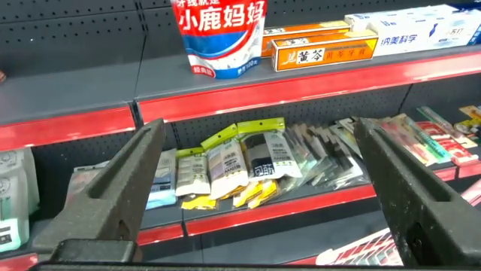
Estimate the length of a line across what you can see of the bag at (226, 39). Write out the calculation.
True span ≈ 12.8 cm
Edge pixels: (183, 39), (261, 39)
Span in the image = 261 − 183 = 78 px
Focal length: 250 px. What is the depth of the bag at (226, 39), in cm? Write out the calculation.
Depth = focal length × true span / span in the image = 250 × 12.8 / 78 = 41.0 cm
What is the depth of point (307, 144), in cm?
78.9
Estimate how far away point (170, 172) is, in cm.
74.8
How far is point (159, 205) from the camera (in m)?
0.711
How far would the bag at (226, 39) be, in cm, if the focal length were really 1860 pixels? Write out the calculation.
Depth = focal length × true span / span in the image = 1860 × 12.8 / 78 = 305.2 cm
